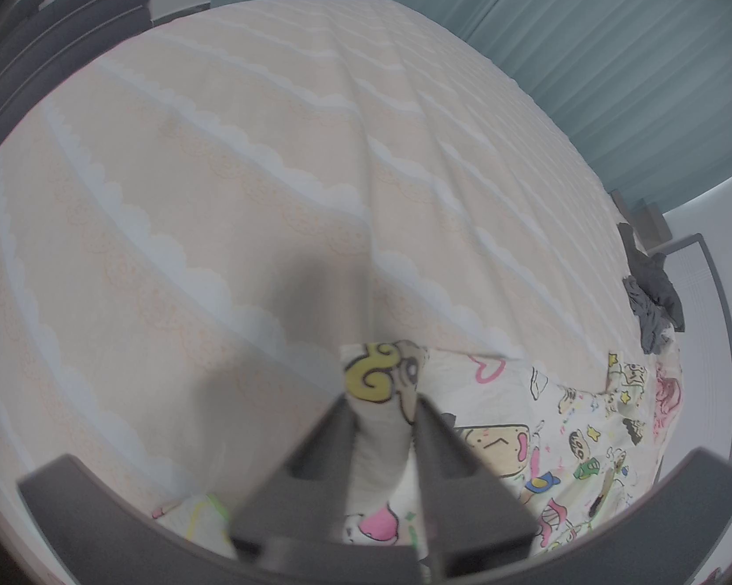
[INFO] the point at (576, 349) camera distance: 18.3 centimetres
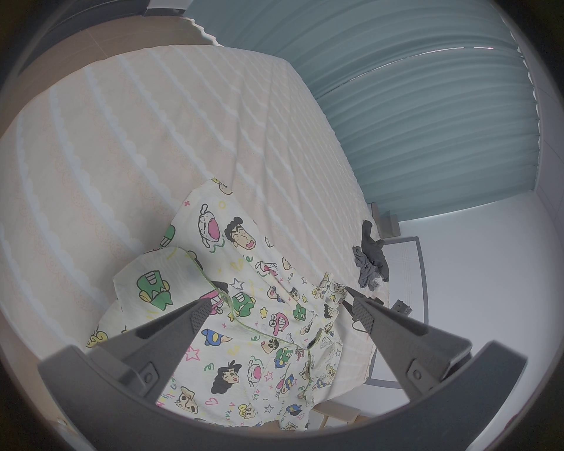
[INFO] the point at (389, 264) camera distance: 139.1 centimetres
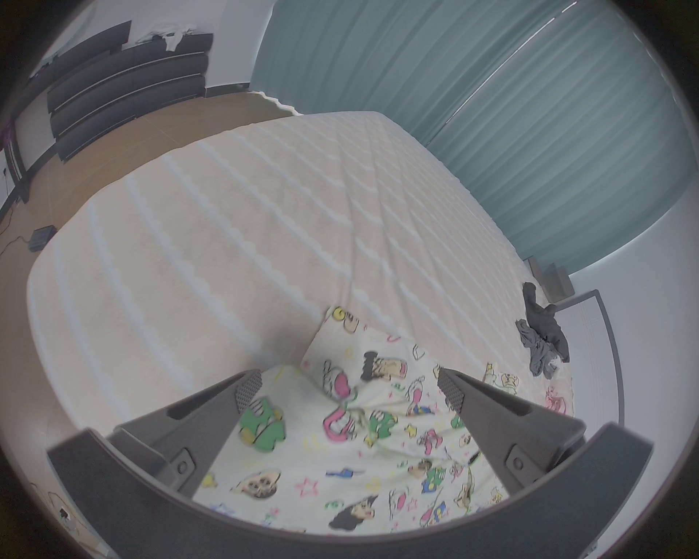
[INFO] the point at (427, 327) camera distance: 31.7 centimetres
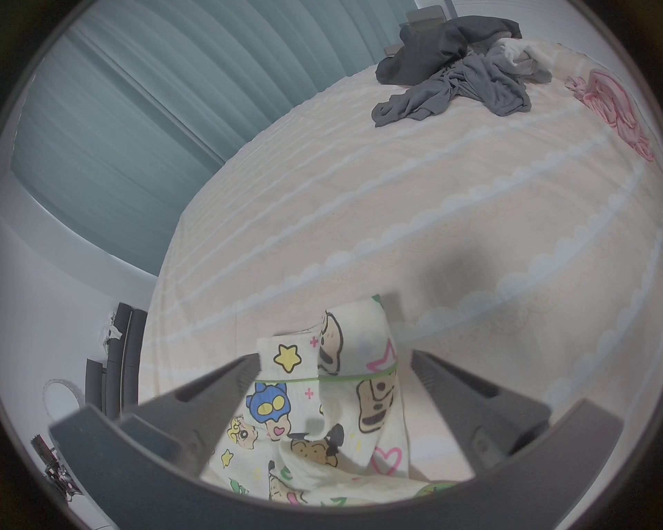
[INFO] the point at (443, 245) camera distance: 12.0 centimetres
